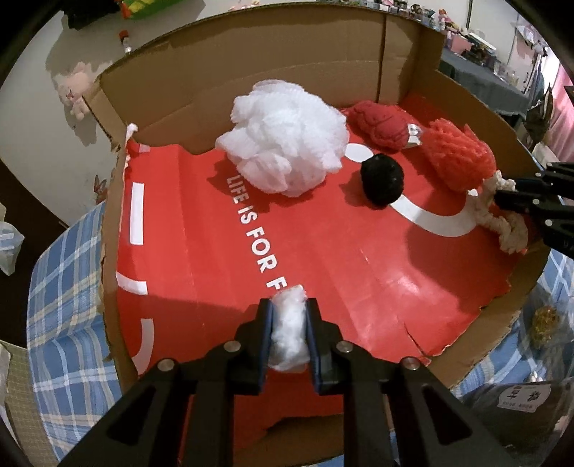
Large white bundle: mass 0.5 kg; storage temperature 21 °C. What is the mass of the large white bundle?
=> 0.5 kg
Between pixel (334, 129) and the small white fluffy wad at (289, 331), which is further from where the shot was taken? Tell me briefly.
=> Farther: pixel (334, 129)
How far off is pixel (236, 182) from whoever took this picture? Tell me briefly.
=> I'd say 18.5 cm.
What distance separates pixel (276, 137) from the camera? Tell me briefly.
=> Somewhere near 12.6 cm.
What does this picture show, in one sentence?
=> It shows a dark robotic gripper holding a small white wad over a red-bottomed box that has several soft-looking items in it.
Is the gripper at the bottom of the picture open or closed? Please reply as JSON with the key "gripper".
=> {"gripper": "closed"}
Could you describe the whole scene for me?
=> An open brown box with a red bottom printed with white lettering and curves sits on a blue and white checked cloth. Inside are a large crumpled white bundle, a few red or orange items, a small black one and a cream knotted piece, with a dark gripper reaching in around a small white wad. Another dark mechanical part reaches in from the right, and assorted clutter is visible around the box.
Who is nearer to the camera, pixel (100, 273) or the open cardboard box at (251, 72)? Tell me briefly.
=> Going with pixel (100, 273).
